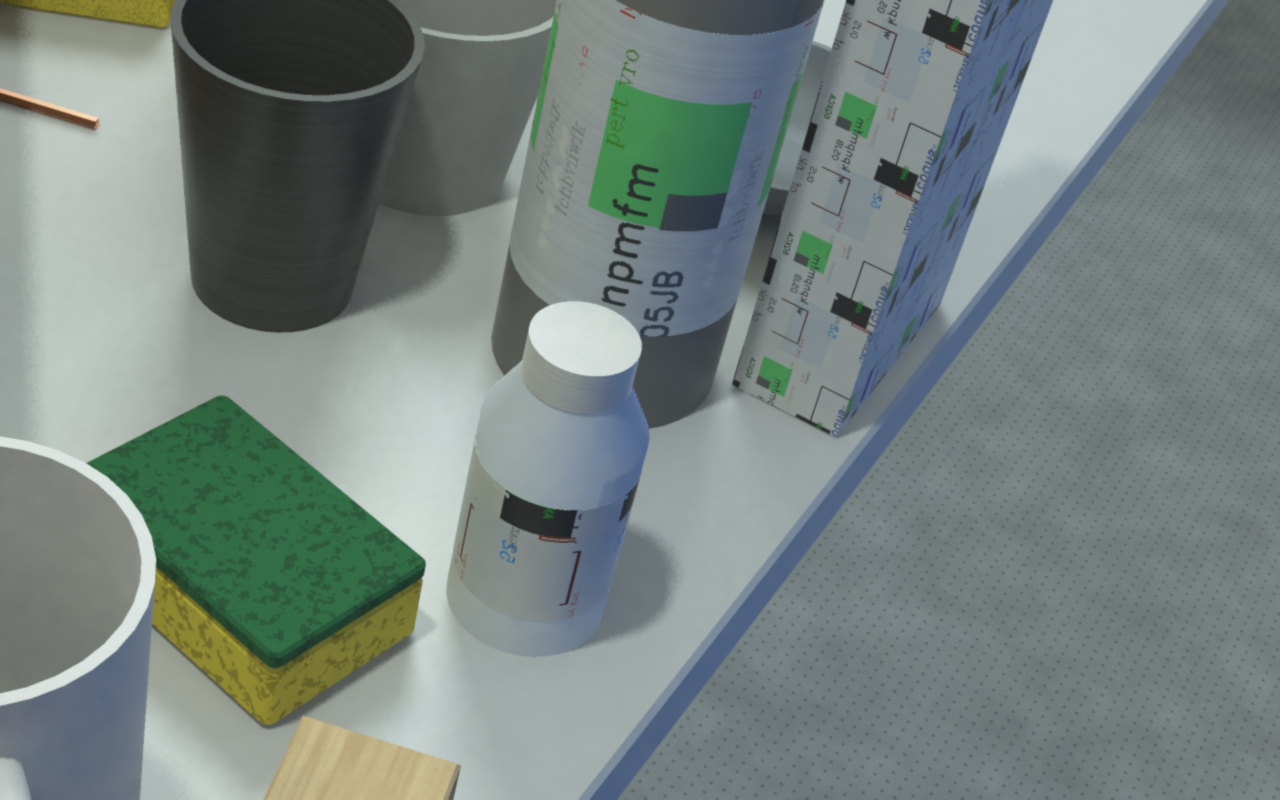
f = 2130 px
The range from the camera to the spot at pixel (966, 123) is 25.6 inches.
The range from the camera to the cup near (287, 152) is 24.8 inches.
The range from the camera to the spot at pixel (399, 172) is 28.9 inches.
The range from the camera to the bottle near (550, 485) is 22.1 inches.
